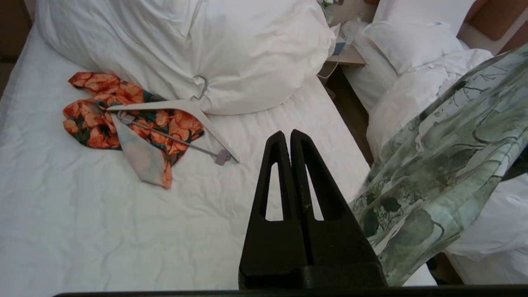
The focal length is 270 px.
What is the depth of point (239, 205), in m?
0.79
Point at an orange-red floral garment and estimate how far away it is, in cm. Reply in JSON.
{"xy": [102, 111], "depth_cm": 81.6}
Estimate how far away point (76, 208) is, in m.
0.66
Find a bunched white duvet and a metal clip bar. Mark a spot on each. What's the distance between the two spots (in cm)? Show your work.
Bunched white duvet: pixel (206, 45), depth: about 84.9 cm
Metal clip bar: pixel (174, 137), depth: about 85.9 cm
Gap in the image plane: about 31.2 cm
Depth gap = 85.9 - 84.9 = 1.0 cm
Total distance = sqrt(gap in the image plane^2 + depth gap^2) = sqrt(31.2^2 + 1.0^2) = 31.2 cm
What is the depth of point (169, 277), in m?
0.62
